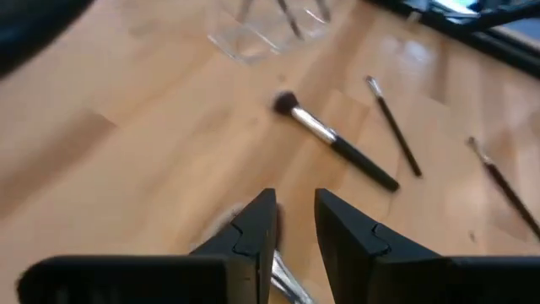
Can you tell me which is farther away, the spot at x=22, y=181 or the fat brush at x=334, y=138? the fat brush at x=334, y=138
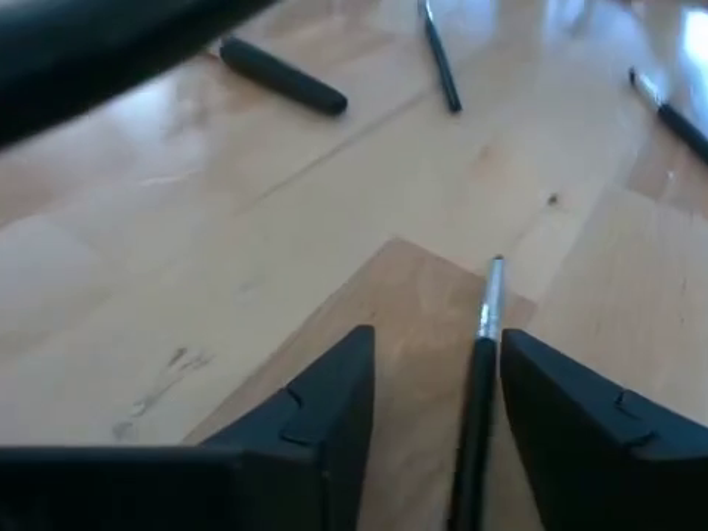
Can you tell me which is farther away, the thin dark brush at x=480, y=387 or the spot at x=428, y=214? the spot at x=428, y=214
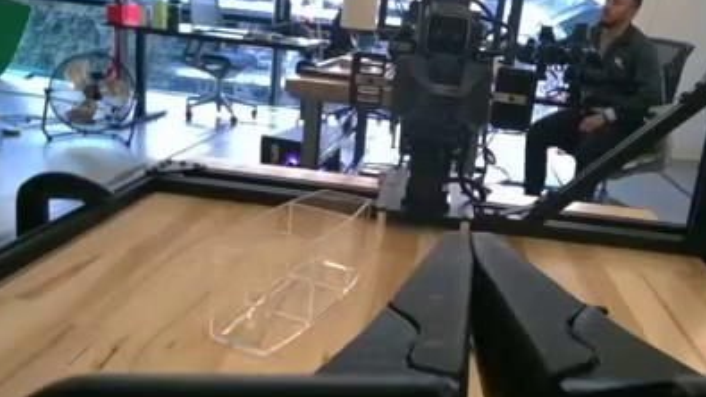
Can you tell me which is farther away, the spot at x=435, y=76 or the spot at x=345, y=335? the spot at x=435, y=76
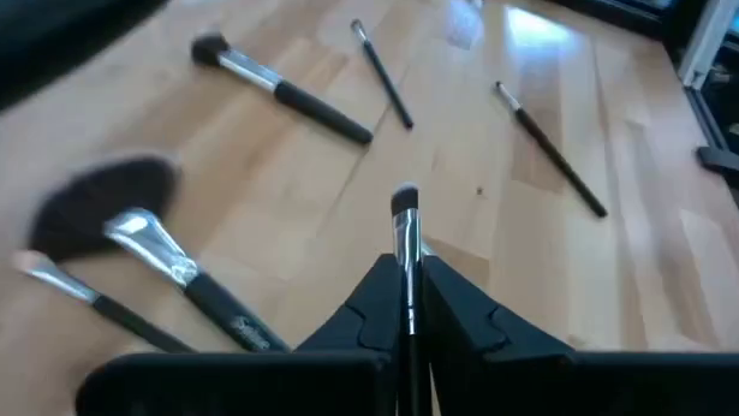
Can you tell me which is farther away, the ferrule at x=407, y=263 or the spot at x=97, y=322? the spot at x=97, y=322
